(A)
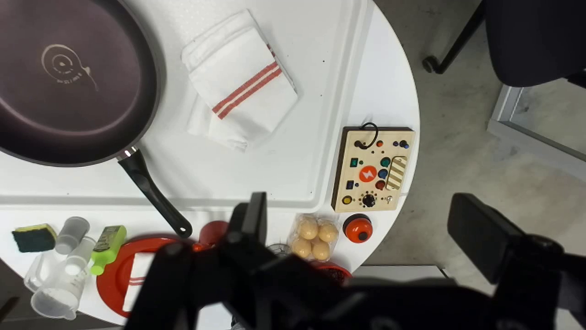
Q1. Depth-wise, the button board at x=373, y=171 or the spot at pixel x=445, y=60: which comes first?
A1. the button board at x=373, y=171

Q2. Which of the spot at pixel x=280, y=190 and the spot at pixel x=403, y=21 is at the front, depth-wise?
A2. the spot at pixel x=280, y=190

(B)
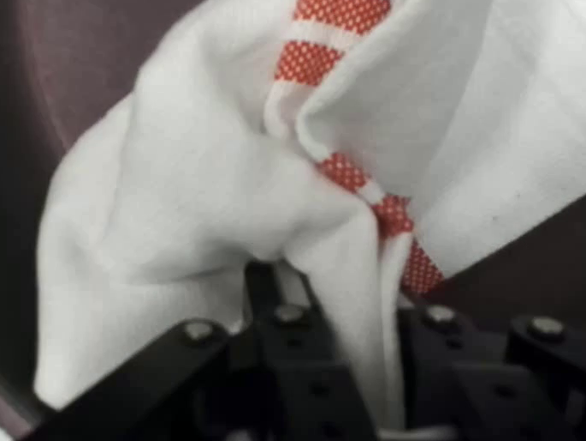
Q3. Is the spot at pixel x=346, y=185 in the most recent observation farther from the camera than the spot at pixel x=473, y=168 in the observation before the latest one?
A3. no

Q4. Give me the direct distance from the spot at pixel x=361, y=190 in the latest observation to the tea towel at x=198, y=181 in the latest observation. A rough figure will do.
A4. 40 millimetres

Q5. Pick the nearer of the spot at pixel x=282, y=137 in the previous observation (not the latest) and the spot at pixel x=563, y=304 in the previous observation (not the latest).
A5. the spot at pixel x=563, y=304 in the previous observation (not the latest)

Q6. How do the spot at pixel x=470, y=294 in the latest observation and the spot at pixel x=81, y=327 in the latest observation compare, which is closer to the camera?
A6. the spot at pixel x=81, y=327 in the latest observation

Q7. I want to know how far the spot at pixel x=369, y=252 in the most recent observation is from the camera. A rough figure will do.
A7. 144 millimetres

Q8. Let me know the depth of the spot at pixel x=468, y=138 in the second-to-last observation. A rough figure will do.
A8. 1703 millimetres

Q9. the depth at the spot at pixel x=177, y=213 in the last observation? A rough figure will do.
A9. 141 millimetres

